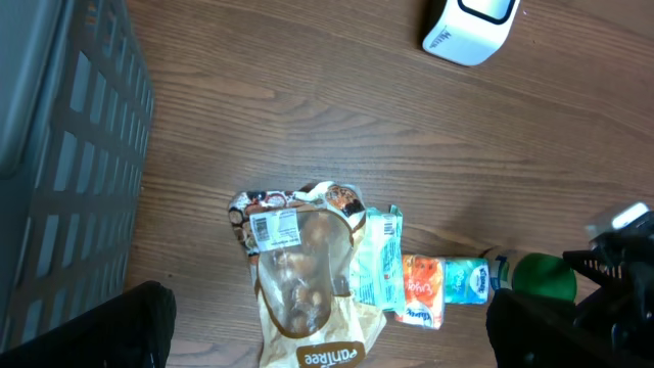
Question: Measure the sideways offset of the teal packet seen at (466, 270) from the jaws.
[A] 16.7 cm to the left [B] 16.7 cm to the right
Answer: [B]

Question: In this picture, the white barcode label seen at (276, 231) is left of the gripper or right?
[A] left [B] right
Answer: [A]

